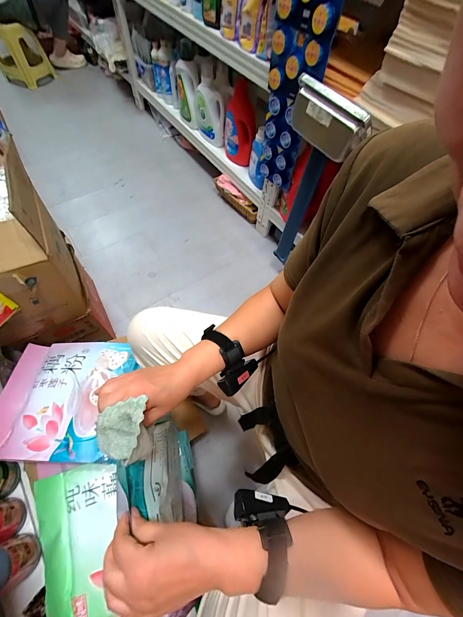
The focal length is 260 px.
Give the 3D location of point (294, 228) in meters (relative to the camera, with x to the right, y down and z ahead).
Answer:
(0.228, -0.290, 0.961)

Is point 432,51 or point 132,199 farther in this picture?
point 132,199

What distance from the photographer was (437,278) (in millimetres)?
187

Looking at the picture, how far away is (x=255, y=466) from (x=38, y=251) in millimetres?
872

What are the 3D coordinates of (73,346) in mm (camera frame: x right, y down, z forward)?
(-423, 101, 706)

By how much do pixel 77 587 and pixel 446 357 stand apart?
0.724 meters

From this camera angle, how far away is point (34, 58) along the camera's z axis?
1.472 m

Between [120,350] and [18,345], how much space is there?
304mm

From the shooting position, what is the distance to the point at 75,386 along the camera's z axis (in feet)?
2.083

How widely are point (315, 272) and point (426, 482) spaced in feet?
0.641

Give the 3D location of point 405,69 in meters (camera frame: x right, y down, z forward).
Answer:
(0.357, -0.490, 0.541)

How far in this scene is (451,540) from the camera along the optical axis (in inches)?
7.21

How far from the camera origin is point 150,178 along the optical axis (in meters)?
1.399

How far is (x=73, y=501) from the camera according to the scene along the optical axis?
0.545 metres

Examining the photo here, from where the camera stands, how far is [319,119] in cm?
63.3

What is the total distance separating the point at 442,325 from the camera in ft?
0.603

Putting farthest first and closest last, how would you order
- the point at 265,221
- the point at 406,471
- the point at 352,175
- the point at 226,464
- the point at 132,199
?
the point at 132,199, the point at 265,221, the point at 226,464, the point at 352,175, the point at 406,471

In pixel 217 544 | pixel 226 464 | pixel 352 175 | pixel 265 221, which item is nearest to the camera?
pixel 352 175

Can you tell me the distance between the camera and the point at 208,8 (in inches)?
31.86

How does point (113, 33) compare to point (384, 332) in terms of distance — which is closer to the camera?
point (384, 332)

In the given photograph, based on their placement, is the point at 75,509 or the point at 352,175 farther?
the point at 75,509

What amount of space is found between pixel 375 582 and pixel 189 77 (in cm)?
149.8

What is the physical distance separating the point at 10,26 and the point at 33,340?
5.247 feet
